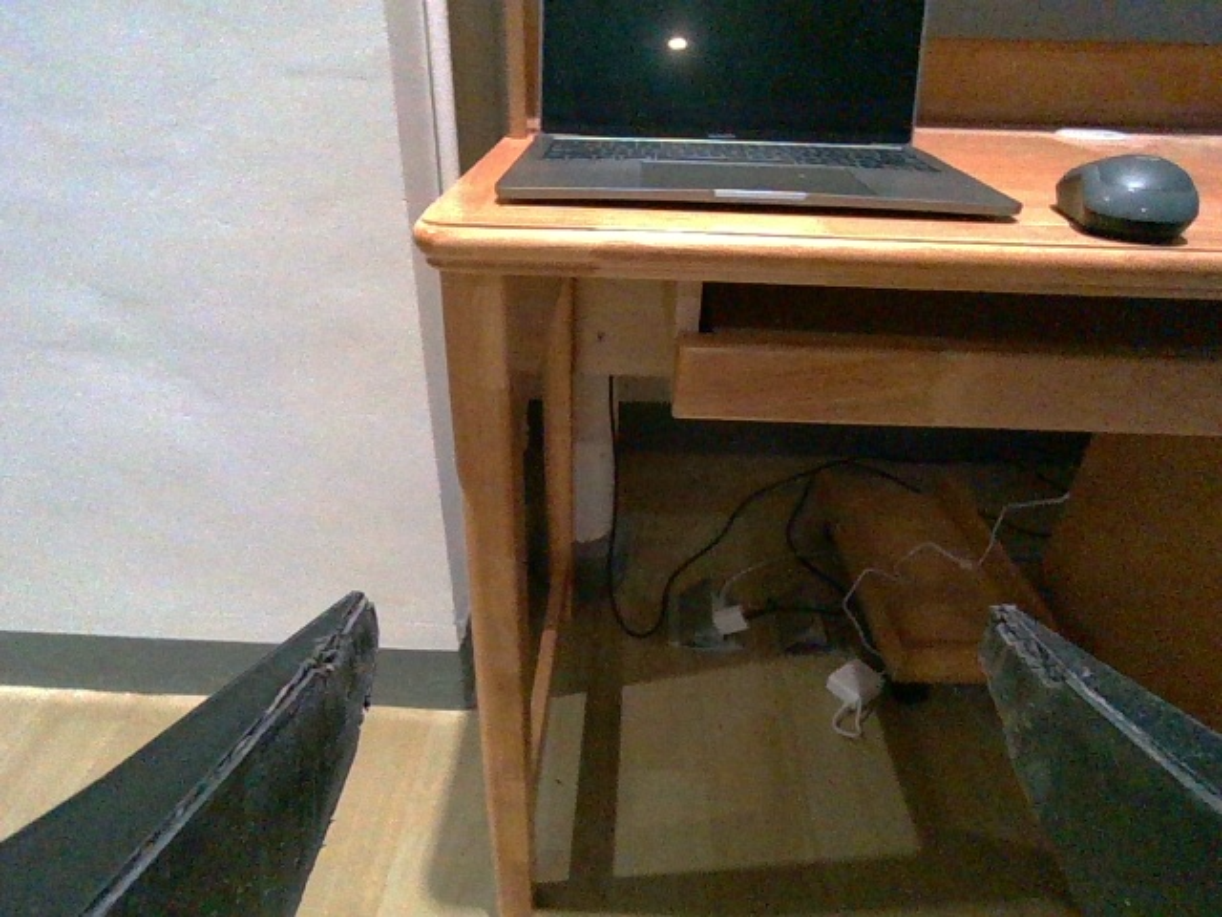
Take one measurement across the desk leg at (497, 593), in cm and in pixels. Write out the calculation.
Actual size: about 3.7 cm
Edge pixels: (472, 596), (523, 592)
Size in pixels = sqrt((523 - 472)^2 + (596 - 592)^2) = 51 px
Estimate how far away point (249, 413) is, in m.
0.81
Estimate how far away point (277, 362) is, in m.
0.78
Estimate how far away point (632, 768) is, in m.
0.96
